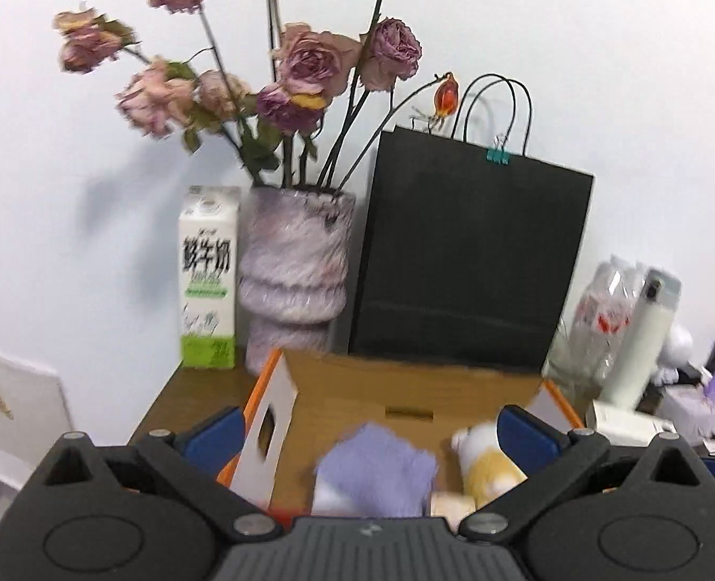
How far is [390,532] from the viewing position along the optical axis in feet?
0.179

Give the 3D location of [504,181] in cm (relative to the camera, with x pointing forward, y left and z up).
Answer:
(42.8, -16.9, 12.9)

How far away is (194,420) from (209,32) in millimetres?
512

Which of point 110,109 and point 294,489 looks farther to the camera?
point 110,109

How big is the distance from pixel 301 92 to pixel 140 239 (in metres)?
0.389

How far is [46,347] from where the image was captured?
604 mm

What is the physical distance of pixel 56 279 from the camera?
1.844 ft

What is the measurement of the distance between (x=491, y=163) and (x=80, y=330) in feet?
2.339

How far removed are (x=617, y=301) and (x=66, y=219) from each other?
910mm

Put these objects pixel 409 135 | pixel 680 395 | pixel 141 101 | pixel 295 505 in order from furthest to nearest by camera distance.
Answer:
pixel 680 395
pixel 409 135
pixel 295 505
pixel 141 101

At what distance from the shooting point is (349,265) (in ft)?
1.727

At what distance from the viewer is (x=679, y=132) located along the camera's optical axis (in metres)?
0.478

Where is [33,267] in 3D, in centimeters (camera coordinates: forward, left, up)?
(55.3, 60.1, 5.2)

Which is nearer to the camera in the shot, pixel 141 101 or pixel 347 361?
pixel 141 101

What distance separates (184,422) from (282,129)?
0.316 m

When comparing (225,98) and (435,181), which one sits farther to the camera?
(435,181)

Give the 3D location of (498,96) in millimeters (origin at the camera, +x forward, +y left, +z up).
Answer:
(483, -193, 273)

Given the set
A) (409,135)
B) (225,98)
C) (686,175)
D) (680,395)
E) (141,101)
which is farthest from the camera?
(686,175)

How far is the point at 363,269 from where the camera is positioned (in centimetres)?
45.5

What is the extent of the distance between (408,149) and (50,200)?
592 mm

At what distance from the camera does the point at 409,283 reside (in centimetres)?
45.5

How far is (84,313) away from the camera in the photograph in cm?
58.2

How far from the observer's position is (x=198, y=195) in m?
0.449
